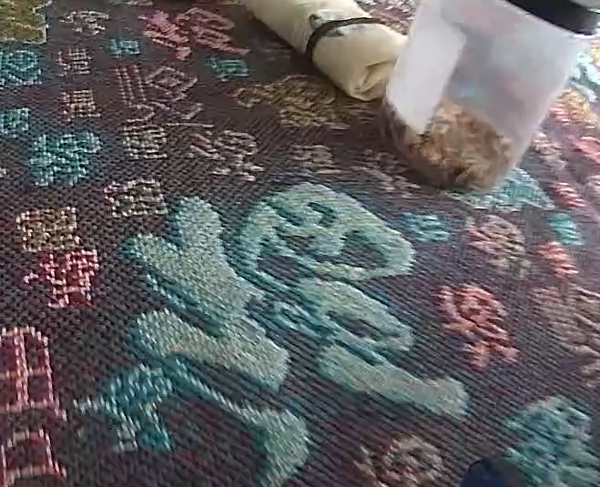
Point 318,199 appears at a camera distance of 262 mm.
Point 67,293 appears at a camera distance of 192 mm.
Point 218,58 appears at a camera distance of 326 mm.
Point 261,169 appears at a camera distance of 267 mm.
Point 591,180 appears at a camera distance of 355 mm.
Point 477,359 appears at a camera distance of 225 mm.
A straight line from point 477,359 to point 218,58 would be 225 mm long.
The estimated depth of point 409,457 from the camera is 186 mm.
